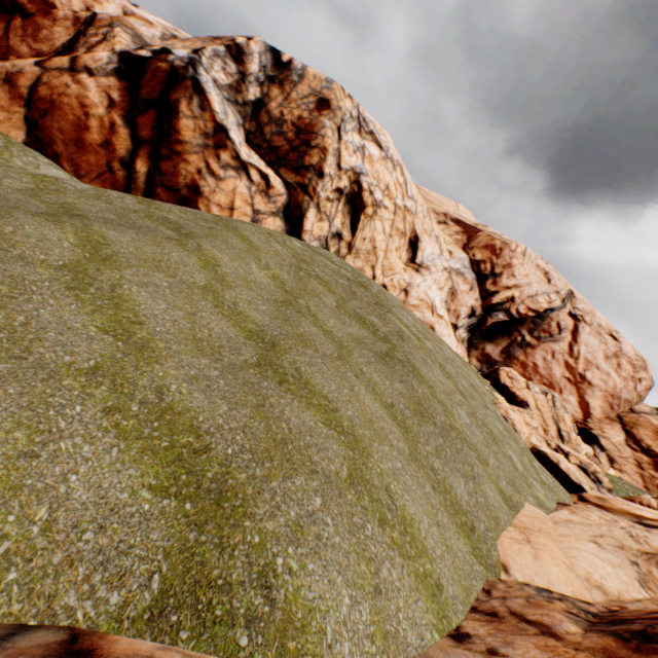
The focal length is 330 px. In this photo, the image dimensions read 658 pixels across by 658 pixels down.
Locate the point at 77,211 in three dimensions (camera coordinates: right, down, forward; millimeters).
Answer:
(-7336, -3436, 9602)

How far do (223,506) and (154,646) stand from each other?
1.34 metres

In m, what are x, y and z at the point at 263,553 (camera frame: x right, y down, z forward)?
(-0.72, 2.46, 3.60)

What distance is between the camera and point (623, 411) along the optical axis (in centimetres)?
3622

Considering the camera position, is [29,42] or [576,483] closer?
[576,483]

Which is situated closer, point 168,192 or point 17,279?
point 17,279

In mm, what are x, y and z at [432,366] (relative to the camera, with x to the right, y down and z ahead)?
(4350, 1580, 13852)

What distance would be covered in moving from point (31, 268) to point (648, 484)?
43.9 meters

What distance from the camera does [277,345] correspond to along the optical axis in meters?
8.29

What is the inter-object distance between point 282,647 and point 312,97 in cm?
2586

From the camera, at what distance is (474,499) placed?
8.46 m

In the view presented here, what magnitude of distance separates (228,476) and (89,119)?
22.9m

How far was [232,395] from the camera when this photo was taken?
5.83 meters

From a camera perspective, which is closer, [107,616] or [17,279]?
[107,616]

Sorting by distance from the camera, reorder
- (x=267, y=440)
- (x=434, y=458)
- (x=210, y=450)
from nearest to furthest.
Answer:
1. (x=210, y=450)
2. (x=267, y=440)
3. (x=434, y=458)

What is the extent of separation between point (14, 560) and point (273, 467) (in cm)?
268

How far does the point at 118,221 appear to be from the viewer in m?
10.3

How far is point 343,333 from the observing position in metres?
11.8

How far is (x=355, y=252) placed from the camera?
24.2 m

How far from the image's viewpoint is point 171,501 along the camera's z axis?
375cm

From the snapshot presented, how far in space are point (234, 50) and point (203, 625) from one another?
27.1 meters

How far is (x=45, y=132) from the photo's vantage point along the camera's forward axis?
18.4m

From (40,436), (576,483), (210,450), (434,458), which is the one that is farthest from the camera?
(576,483)
